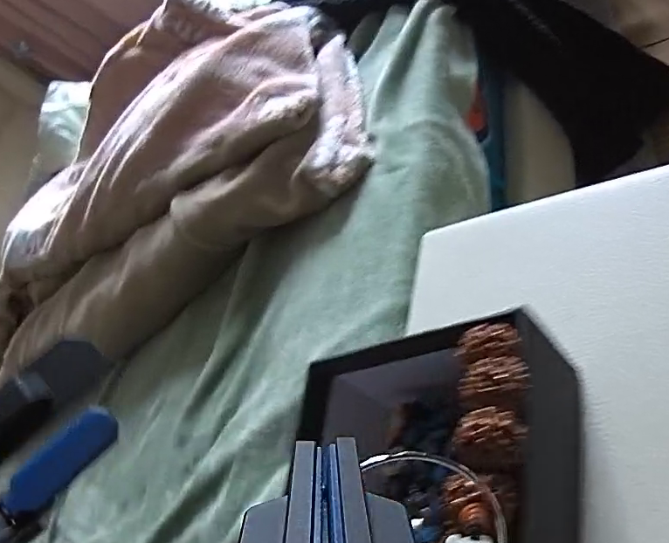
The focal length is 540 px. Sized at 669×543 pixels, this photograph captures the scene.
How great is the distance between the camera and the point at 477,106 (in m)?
0.507

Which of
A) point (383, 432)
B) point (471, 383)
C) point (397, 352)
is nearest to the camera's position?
point (471, 383)

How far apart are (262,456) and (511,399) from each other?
0.211 meters

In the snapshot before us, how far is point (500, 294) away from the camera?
255 millimetres

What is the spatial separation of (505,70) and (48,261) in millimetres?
616

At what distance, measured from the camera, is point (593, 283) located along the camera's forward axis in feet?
0.719

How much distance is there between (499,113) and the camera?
1.900 ft

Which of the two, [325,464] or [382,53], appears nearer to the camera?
[325,464]

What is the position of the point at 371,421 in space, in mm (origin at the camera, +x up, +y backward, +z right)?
(-67, -235, 17)

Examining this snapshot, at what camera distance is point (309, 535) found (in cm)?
8.6

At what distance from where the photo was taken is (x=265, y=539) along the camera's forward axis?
87 millimetres

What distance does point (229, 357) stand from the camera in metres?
0.400

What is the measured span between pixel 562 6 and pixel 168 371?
64.5 centimetres

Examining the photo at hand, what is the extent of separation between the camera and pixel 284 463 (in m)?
0.308

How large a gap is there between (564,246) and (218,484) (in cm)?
25.5

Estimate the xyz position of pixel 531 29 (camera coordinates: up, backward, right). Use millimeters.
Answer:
(291, -566, 233)

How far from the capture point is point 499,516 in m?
0.130

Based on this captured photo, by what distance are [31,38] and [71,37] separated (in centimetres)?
19.6

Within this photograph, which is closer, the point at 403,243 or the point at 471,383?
the point at 471,383

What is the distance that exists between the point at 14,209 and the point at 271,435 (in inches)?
82.18

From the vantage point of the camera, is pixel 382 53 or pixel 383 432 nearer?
pixel 383 432

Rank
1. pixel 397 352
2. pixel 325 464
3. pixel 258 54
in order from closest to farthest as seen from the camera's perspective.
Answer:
pixel 325 464 → pixel 397 352 → pixel 258 54

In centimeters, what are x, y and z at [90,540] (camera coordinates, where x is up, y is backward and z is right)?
(-23.9, -40.5, -22.0)
